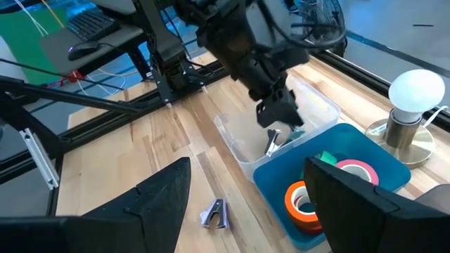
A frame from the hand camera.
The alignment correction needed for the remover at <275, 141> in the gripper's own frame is 78 millimeters right and 129 millimeters down.
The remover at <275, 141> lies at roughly 444 millimeters from the camera.
